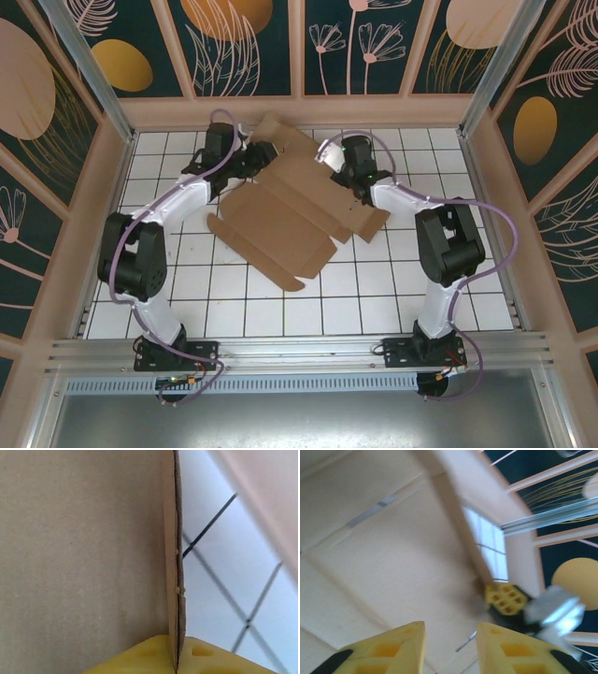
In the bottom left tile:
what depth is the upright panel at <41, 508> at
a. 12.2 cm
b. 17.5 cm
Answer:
b.
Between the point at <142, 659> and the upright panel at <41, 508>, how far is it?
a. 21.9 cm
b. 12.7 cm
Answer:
b.
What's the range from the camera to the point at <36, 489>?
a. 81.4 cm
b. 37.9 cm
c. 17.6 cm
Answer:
c.
